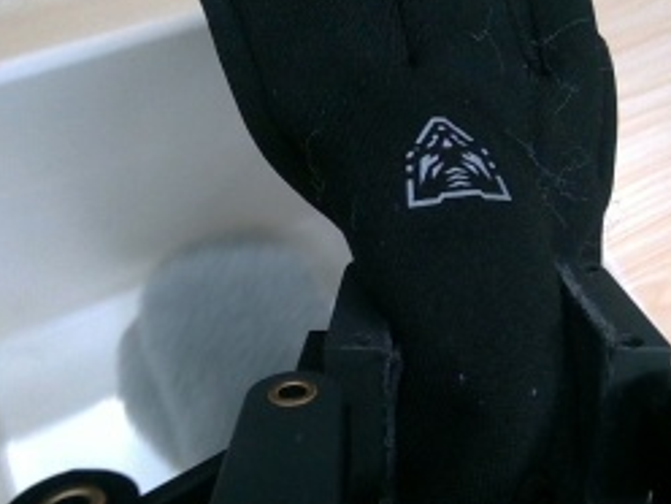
Seen from the camera, the small white emblem lies at a depth of 9 centimeters.
The straight-line distance between the small white emblem at pixel (461, 166) and the glove at pixel (461, 304) is 2 centimeters.
